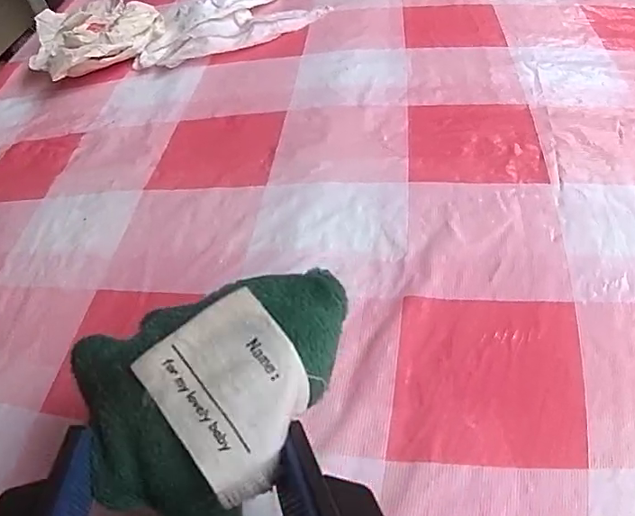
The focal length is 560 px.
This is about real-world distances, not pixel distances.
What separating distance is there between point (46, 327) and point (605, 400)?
19.1 cm

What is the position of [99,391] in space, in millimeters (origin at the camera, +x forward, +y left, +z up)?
(112, 47, -29)

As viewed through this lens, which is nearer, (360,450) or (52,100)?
(360,450)

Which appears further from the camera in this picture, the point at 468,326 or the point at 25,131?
the point at 25,131

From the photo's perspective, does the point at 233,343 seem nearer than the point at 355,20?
Yes

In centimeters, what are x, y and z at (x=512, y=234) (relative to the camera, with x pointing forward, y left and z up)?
(18.4, -6.8, 0.9)

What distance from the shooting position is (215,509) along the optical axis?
104mm

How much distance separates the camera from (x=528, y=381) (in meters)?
0.147

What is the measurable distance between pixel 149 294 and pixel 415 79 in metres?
0.162

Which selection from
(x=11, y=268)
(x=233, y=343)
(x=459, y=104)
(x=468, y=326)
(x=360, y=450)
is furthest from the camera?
(x=459, y=104)

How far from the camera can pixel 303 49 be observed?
295 mm

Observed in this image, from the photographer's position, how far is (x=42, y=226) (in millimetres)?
230

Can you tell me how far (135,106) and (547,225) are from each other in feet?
0.718

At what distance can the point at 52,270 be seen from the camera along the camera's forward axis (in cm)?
20.9

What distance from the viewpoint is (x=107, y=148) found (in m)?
0.264

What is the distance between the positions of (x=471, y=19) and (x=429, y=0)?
0.037 meters

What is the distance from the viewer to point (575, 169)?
200mm

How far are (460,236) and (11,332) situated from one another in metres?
0.171

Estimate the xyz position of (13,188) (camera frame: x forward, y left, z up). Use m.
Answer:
(0.257, 0.157, 0.039)

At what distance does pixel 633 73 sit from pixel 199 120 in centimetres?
22.4

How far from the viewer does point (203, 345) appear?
11.3 cm

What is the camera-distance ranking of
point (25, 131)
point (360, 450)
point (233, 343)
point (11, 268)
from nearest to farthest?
point (233, 343) → point (360, 450) → point (11, 268) → point (25, 131)

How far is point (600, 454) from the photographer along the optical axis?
0.128 m
